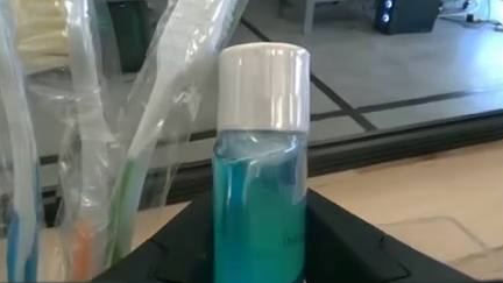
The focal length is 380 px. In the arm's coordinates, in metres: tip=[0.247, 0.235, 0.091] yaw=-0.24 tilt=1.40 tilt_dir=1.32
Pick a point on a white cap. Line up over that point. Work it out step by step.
White cap: pixel (263, 90)
Going straight down, the gripper lands at: (259, 204)
Gap right in the image ≈ -0.003 m
Gap up in the image ≈ -0.010 m, after correcting for the viewing angle (in raw pixels, the point is above the landing spot)
Image right, in the arm's axes = (cos(yaw), sin(yaw)) = (cos(-0.24), sin(-0.24)) = (0.971, -0.238)
Image up, in the arm's axes = (-sin(yaw), cos(yaw)) = (0.238, 0.971)
Move = gap right × image right + gap up × image up = -0.003 × (0.971, -0.238) + (-0.010) × (0.238, 0.971) = (-0.005, -0.009) m
Target = tip + move = (0.247, 0.235) + (-0.005, -0.009) = (0.242, 0.226) m
Distance to move = √((-0.005)² + (-0.009)²) = 0.010 m
Lined up already (within 0.02 m)? 0.010 < 0.02, so yes
